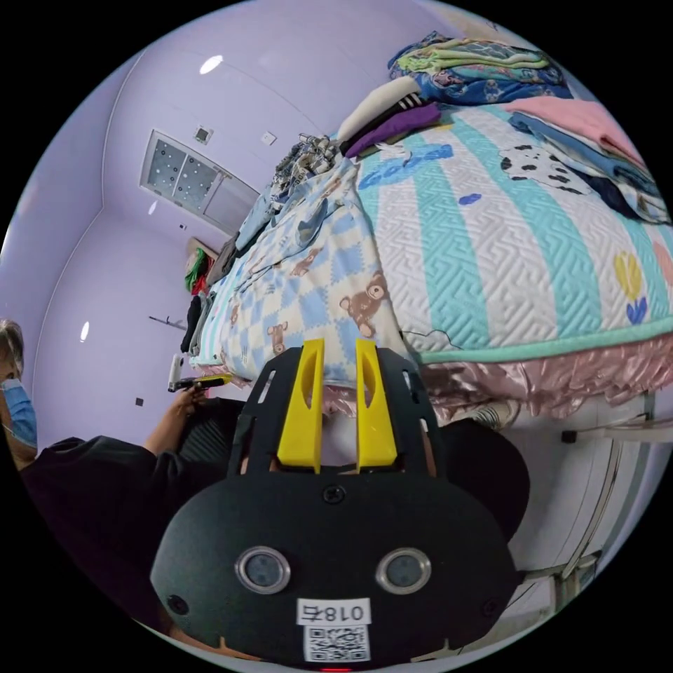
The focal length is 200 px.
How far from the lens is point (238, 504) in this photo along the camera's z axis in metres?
0.039

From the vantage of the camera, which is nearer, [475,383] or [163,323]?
[475,383]

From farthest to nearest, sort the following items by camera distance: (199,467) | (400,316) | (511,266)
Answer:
(199,467) > (400,316) > (511,266)

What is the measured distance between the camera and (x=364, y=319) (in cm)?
25.4

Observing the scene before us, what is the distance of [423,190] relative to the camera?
10.26 inches

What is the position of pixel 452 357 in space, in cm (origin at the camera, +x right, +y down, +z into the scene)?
(13.2, 1.6, 21.0)

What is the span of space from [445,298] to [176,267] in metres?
3.109

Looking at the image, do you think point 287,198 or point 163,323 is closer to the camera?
point 287,198

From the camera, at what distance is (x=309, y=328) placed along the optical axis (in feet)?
1.067

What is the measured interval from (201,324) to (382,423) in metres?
1.092

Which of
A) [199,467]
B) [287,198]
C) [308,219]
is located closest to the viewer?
[199,467]

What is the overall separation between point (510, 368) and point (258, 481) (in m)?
0.263

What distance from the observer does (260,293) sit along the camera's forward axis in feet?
1.641

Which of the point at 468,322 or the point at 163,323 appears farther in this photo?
the point at 163,323

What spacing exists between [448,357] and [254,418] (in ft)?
0.711

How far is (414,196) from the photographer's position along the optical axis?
0.878 feet

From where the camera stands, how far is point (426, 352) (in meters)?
0.226

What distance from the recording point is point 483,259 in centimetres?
16.9

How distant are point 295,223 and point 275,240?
0.365ft

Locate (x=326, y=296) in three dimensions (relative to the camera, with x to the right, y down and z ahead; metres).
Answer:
(-0.021, -0.073, 0.307)

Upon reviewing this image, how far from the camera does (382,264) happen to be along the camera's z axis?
10.15 inches

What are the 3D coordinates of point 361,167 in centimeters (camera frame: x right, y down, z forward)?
(6.4, -51.9, 44.7)

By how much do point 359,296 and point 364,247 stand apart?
87mm
